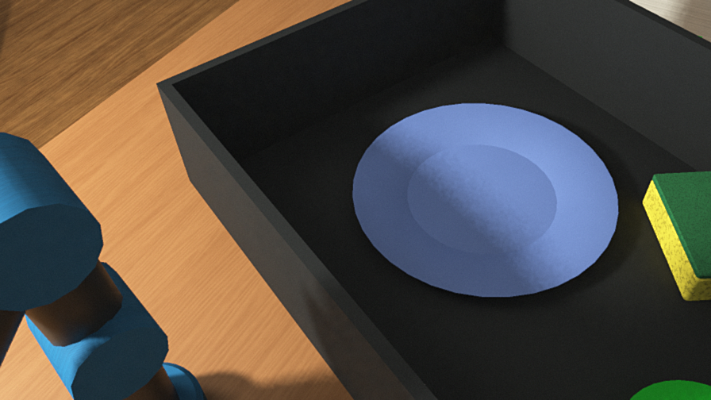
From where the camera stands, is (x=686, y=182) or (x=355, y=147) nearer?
(x=686, y=182)

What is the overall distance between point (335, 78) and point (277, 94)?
0.067 meters

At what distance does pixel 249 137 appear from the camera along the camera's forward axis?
64.3 cm

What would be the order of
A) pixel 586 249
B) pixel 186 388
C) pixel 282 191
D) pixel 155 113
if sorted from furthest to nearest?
pixel 155 113, pixel 282 191, pixel 586 249, pixel 186 388

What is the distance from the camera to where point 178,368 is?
470 millimetres

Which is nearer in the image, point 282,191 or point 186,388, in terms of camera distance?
point 186,388

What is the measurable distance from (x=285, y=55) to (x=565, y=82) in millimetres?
309

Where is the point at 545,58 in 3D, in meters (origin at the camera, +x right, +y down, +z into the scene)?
(0.208, -0.155, 0.716)

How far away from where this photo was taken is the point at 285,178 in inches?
25.01

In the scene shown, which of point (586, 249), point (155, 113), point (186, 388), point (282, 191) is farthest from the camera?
point (155, 113)

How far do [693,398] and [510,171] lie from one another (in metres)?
0.253

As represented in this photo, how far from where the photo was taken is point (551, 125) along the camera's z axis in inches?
25.44

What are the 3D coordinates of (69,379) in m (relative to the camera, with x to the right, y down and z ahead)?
(-0.148, 0.093, 0.339)

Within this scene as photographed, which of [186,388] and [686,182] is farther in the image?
[686,182]

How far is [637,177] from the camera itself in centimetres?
61.4

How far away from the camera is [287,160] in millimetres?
652

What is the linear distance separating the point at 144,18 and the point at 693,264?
2.260 m

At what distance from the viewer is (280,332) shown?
0.525 meters

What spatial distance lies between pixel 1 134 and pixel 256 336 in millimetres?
275

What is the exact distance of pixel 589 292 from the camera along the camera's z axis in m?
0.533

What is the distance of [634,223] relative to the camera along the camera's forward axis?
0.578 metres

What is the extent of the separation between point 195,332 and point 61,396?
0.355ft

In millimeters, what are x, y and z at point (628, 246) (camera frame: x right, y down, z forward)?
(234, 40, 561)
